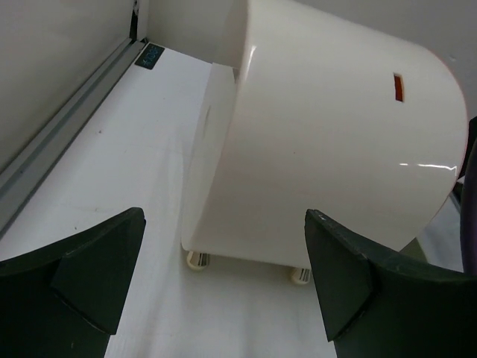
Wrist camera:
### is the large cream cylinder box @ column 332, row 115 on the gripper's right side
Yes.

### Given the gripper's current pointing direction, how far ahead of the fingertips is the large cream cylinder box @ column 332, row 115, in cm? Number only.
5.7

